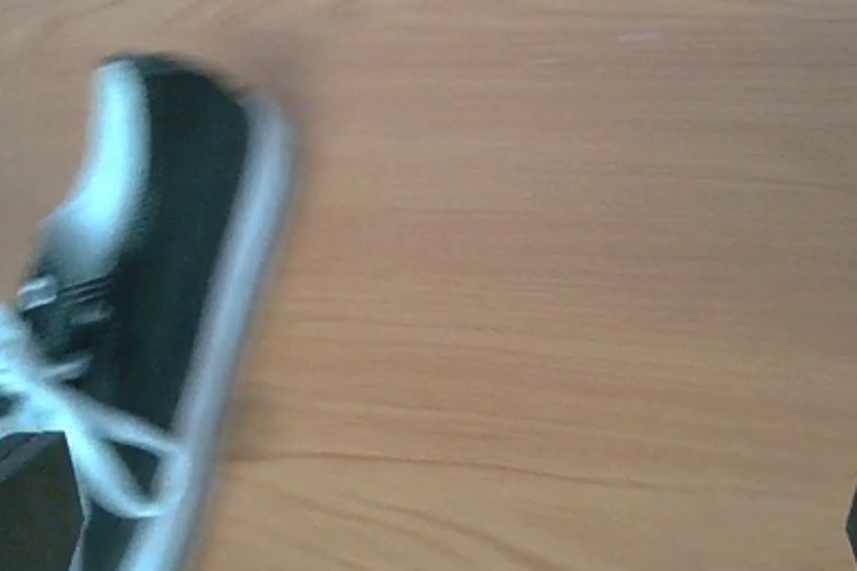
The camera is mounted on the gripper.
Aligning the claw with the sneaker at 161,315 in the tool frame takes 4.2 in left and 3.9 in down.
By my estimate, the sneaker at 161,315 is 11.6 in from the camera.
